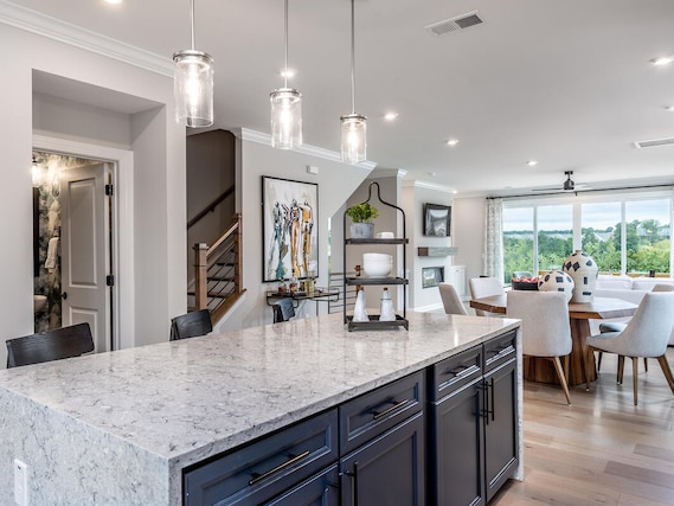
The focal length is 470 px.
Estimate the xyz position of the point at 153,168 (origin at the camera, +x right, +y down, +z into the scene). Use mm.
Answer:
(-1402, -643, 3583)

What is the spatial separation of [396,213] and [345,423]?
23.7ft

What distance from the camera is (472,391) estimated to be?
2102 mm

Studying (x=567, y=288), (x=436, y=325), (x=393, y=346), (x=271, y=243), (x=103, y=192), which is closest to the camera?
(x=393, y=346)

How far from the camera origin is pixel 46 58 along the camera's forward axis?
282cm

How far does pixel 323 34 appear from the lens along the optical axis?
2.95m

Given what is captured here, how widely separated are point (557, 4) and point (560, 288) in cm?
271

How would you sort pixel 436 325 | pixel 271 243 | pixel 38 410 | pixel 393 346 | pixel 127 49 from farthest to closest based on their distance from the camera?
pixel 271 243
pixel 127 49
pixel 436 325
pixel 393 346
pixel 38 410

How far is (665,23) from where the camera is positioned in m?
2.85

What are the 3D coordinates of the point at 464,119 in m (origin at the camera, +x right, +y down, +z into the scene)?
(1.33, -1.39, 4.94)

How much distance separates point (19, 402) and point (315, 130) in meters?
4.43

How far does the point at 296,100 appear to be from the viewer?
2.25m

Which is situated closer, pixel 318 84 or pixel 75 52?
pixel 75 52

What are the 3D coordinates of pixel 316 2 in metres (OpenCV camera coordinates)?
(-0.11, -1.36, 2.56)

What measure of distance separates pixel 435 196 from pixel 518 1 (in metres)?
7.60

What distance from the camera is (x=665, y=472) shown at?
2764 millimetres

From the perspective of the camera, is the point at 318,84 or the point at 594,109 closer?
the point at 318,84

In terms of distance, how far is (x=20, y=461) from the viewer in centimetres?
129

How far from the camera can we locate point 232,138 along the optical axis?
592 centimetres

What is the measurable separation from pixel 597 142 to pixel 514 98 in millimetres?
2498

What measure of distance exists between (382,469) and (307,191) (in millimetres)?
4768

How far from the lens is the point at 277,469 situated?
44.6 inches

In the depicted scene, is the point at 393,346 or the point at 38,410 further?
the point at 393,346
